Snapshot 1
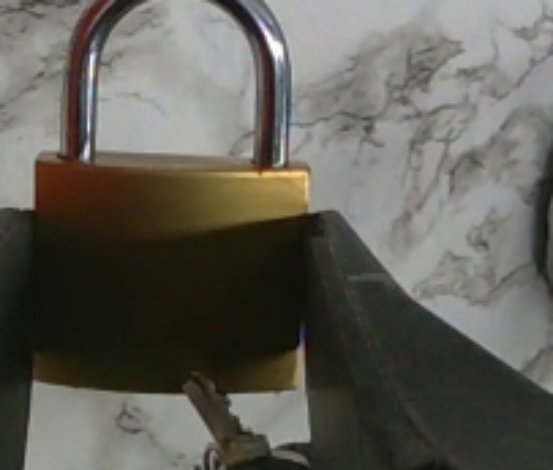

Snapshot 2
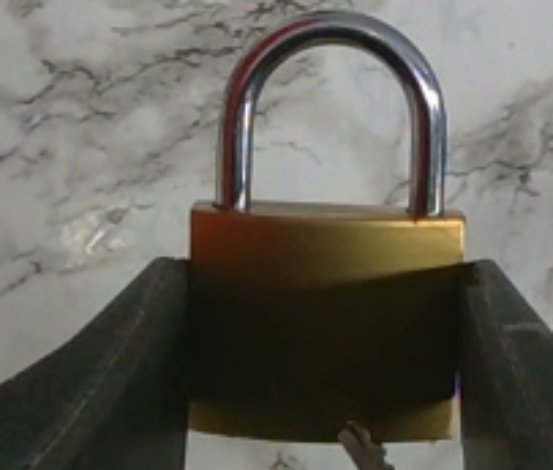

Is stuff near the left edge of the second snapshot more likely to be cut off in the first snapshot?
Yes

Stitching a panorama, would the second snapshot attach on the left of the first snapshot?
Yes

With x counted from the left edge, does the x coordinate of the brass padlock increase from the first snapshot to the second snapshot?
Yes

